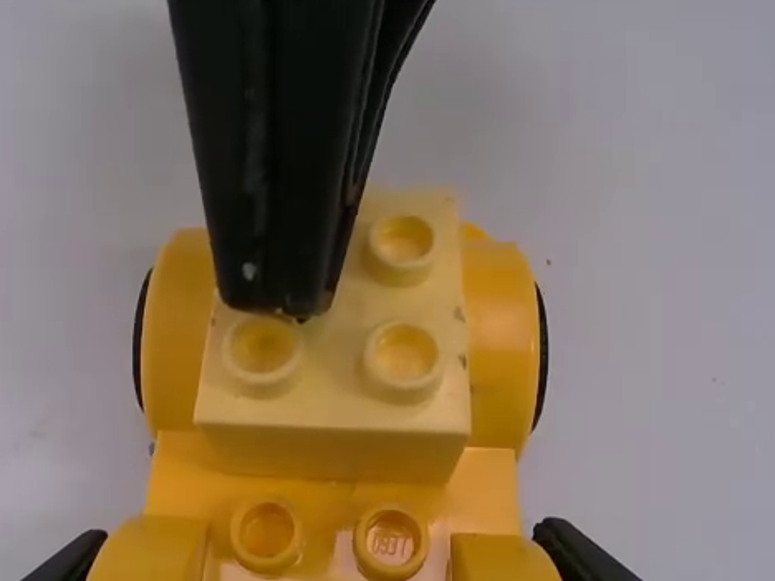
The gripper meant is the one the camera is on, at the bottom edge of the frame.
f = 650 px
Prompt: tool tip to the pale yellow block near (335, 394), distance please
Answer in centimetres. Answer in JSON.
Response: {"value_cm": 3.2}

